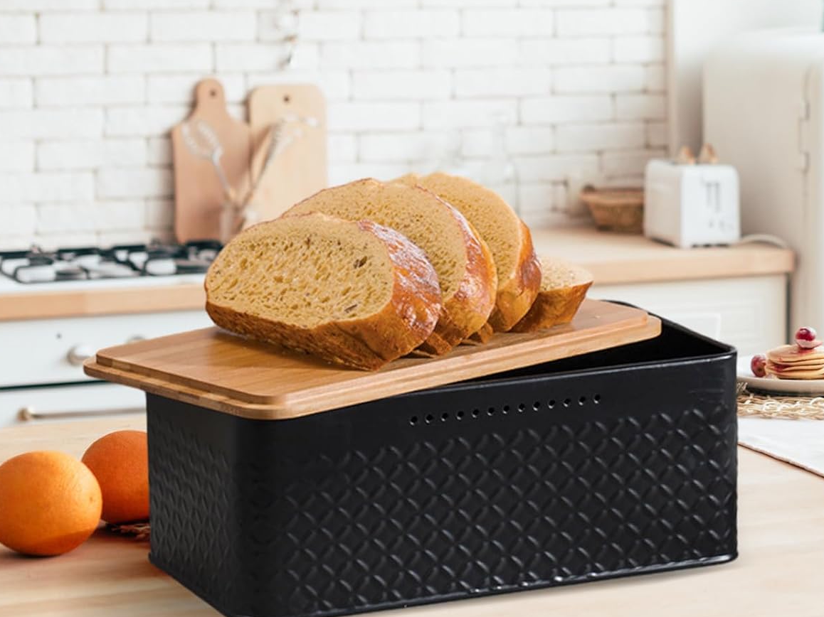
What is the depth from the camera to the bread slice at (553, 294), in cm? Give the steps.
Edge pixels: (561, 261), (534, 332)
Actual span across the line of sight ≈ 6.9 cm
Span in the image = √((561 - 534)² + (332 - 261)²) = 76 px
Focal length ≈ 1630 px
Depth = focal length × actual span / span in the image = 1630 × 6.9 / 76 = 148.0 cm
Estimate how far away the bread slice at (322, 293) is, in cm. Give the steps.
Edge pixels: (216, 257), (437, 322)
Actual span across the line of sight ≈ 19.6 cm
Span in the image = √((437 - 216)² + (322 - 257)²) = 230 px
Depth = focal length × actual span / span in the image = 1630 × 19.6 / 230 = 138.9 cm
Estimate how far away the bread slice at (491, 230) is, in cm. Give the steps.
Edge pixels: (412, 174), (509, 331)
Actual span across the line of sight ≈ 16.8 cm
Span in the image = √((509 - 412)² + (331 - 174)²) = 185 px
Depth = focal length × actual span / span in the image = 1630 × 16.8 / 185 = 148.0 cm
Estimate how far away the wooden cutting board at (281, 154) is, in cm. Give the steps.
Edge pixels: (275, 83), (274, 218)
Actual span across the line of sight ≈ 32.3 cm
Span in the image = √((275 - 274)² + (218 - 83)²) = 135 px
Depth = focal length × actual span / span in the image = 1630 × 32.3 / 135 = 390.0 cm
